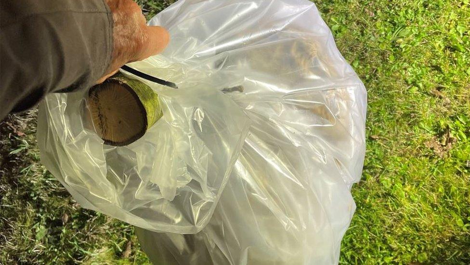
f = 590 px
The cut log measures 0.092 metres across.
Relative to the camera, the cut log sits at a depth of 0.779 metres.
